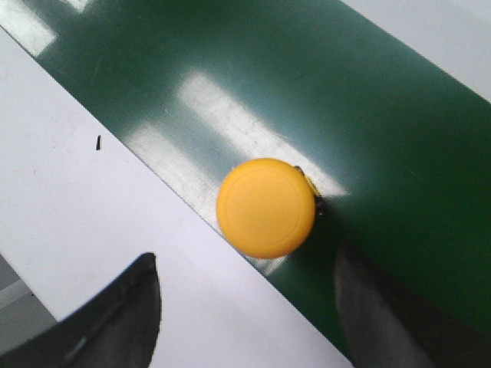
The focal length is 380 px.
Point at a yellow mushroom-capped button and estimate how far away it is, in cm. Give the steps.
Location: (265, 202)
Edge pixels: (216, 208), (314, 208)
Apparent size = 314 - 216 = 98 px
Actual size ~ 3.3 cm
Depth = focal length * actual size / apparent size = 380 * 3.3 / 98 = 12.8 cm
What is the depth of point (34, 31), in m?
0.262
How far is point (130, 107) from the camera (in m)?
0.240
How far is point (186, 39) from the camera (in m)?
0.237
